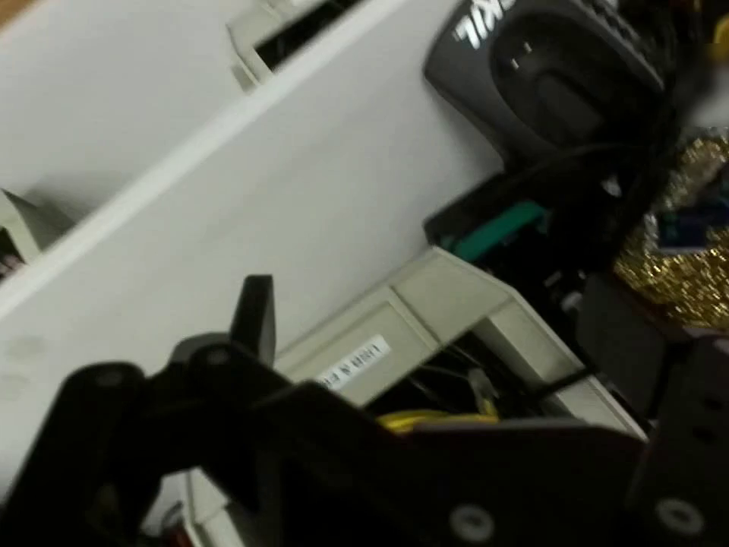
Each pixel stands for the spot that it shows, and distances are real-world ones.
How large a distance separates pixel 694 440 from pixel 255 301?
9.3 cm

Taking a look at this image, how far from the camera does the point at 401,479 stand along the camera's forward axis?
0.072 metres

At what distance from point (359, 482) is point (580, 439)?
4.0cm

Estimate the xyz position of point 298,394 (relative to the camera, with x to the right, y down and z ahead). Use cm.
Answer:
(-1.1, 2.0, 9.2)

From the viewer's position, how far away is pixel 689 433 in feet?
0.280

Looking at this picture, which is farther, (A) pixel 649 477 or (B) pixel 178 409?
(B) pixel 178 409

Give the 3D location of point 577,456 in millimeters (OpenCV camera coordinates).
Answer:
(33, 29, 89)

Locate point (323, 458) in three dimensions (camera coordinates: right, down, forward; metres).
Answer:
(-0.006, 0.027, 0.080)

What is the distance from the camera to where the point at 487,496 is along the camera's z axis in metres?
0.073

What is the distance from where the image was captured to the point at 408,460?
7.6 centimetres

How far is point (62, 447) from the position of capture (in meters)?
0.085

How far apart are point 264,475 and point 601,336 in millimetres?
101

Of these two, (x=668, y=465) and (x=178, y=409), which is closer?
(x=668, y=465)

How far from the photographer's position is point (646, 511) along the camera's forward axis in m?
0.070

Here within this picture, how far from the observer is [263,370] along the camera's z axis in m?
0.107

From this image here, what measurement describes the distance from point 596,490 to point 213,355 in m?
0.072

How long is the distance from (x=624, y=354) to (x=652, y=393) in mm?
13

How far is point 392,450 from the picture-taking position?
0.258 feet

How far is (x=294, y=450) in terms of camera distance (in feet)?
0.281

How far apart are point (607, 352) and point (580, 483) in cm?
7.5
